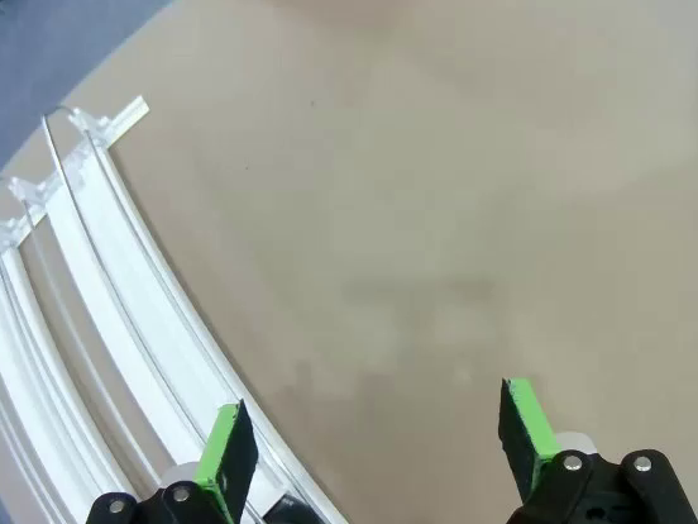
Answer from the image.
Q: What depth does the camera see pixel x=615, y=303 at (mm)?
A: 225 mm
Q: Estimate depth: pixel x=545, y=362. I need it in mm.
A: 227 mm
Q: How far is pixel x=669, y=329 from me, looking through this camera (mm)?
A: 216 mm
